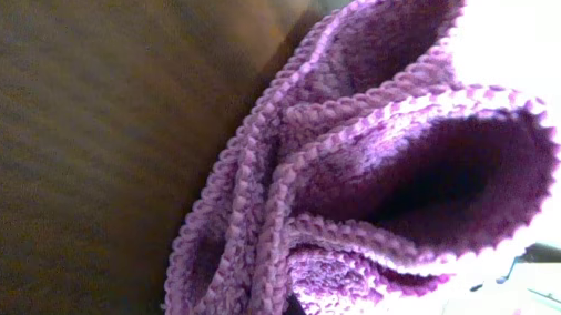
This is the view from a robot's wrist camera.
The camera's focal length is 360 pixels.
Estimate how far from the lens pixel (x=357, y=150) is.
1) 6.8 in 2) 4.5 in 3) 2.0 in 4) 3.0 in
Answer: 4) 3.0 in
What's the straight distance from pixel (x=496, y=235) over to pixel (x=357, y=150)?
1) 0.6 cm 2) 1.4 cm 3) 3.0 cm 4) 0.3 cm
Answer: 3) 3.0 cm
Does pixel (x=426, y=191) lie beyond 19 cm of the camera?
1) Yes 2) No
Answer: 2) No
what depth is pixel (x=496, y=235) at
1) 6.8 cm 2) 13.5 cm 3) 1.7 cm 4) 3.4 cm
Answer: 1) 6.8 cm
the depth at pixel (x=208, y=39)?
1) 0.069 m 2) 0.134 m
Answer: 1) 0.069 m
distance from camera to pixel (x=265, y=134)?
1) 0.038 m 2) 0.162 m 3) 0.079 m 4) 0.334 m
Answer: 3) 0.079 m
